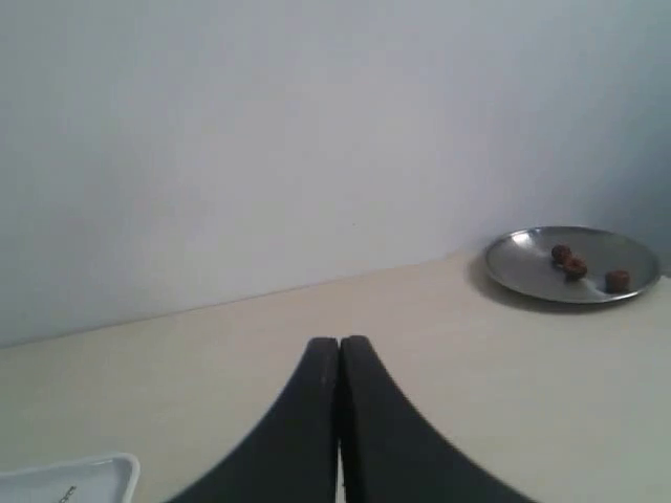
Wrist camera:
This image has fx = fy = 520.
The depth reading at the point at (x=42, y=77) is 0.581 m.
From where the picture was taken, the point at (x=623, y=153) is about 0.703 m away.
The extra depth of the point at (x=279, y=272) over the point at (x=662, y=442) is 0.310 m.
